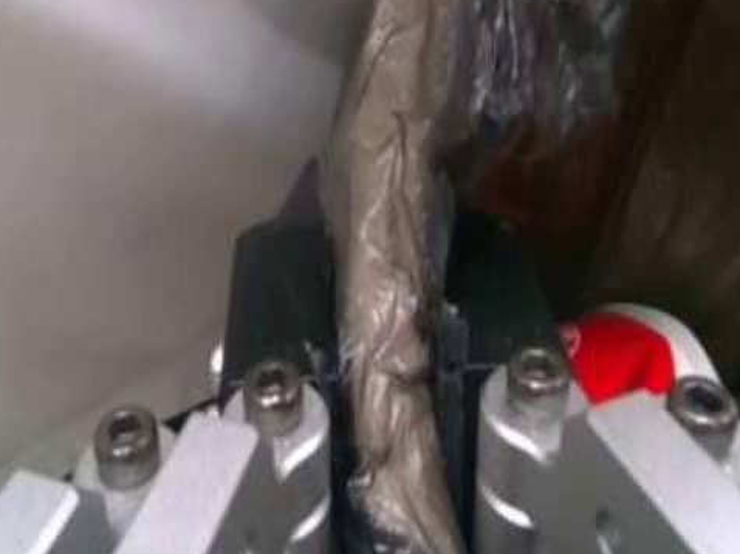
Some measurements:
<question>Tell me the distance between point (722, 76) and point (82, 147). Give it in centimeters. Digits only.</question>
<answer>18.0</answer>
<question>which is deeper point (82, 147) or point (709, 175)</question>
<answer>point (709, 175)</answer>
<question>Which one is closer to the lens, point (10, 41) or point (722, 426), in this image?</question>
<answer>point (722, 426)</answer>
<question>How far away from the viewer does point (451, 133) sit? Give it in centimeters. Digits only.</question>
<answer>12.6</answer>
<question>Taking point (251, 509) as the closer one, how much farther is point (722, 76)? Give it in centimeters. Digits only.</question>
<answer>14.1</answer>
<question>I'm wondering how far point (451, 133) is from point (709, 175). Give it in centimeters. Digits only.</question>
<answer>15.6</answer>
